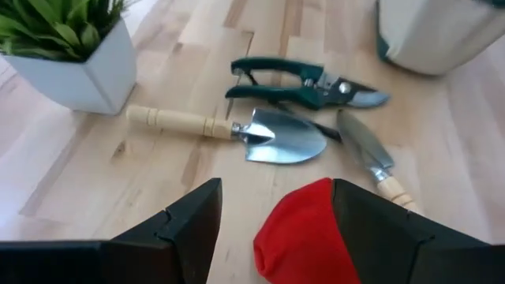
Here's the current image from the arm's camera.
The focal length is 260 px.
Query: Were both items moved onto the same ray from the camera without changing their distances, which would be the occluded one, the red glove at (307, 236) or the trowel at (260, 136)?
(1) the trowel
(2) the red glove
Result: (1)
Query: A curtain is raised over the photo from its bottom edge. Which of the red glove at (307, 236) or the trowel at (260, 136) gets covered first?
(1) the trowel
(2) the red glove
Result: (2)
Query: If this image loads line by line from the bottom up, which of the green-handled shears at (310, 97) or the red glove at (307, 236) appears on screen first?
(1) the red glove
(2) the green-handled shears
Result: (1)
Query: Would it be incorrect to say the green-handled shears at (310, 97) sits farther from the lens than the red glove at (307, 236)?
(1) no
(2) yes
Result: (1)
